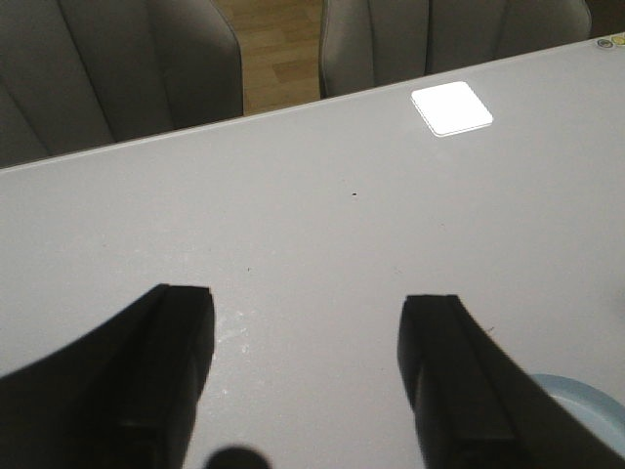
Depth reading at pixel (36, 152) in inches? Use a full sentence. The distance between the lens and pixel (36, 152) is 33.9 inches.
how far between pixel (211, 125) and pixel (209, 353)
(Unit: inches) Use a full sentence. The actual distance between pixel (211, 125) and pixel (209, 353) is close to 24.8 inches.
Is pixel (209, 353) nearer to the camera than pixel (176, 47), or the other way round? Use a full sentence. Comparing pixel (176, 47) and pixel (209, 353), the smaller distance from the camera belongs to pixel (209, 353).
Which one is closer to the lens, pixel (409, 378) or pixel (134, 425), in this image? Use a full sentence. Depth-wise, of pixel (409, 378) and pixel (134, 425), the nearer is pixel (134, 425).
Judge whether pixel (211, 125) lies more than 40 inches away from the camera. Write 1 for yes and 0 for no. 0
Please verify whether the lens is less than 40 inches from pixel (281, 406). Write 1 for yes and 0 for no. 1
